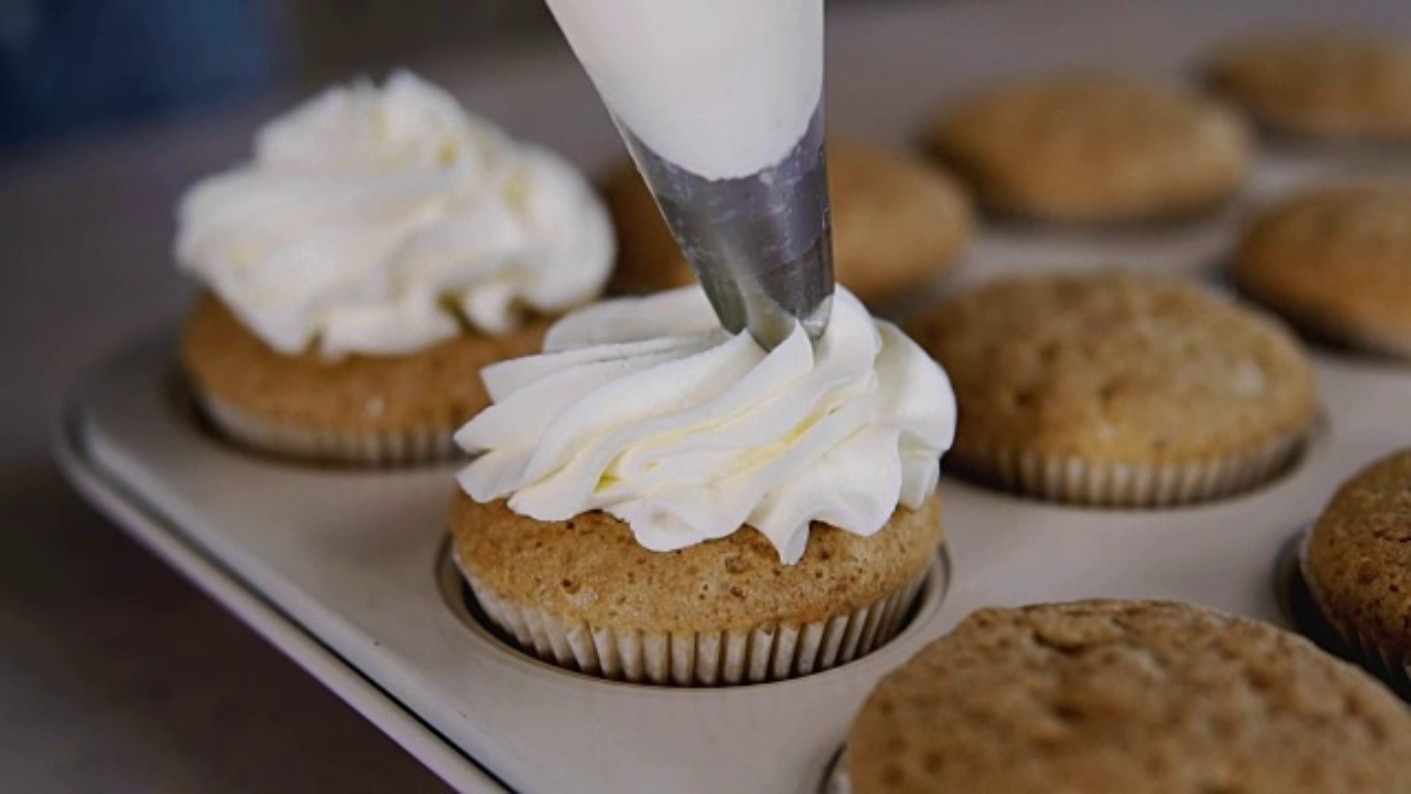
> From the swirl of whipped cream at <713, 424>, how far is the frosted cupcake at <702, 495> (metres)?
Around 0.010 metres, point to point.
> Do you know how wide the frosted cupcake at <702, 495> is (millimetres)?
About 72 millimetres.
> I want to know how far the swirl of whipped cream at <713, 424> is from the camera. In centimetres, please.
I'd say 39.4 centimetres.
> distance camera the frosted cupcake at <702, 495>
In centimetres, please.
Looks like 39.3 centimetres.
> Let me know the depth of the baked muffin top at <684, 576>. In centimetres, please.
I'd say 39.1 centimetres.
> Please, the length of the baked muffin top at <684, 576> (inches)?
Roughly 2.7 inches.
